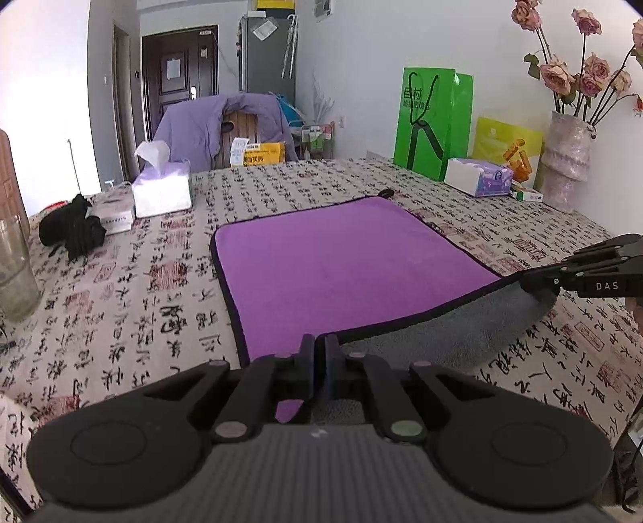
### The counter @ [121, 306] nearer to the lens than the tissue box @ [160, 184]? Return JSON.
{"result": true}

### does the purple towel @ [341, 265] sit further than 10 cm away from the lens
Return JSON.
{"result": true}

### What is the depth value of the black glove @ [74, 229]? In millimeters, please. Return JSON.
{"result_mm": 327}

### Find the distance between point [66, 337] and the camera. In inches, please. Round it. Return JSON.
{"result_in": 8}

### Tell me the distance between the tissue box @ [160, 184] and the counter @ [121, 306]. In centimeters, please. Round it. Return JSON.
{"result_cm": 25}

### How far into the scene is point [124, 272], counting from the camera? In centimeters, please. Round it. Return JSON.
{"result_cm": 31}

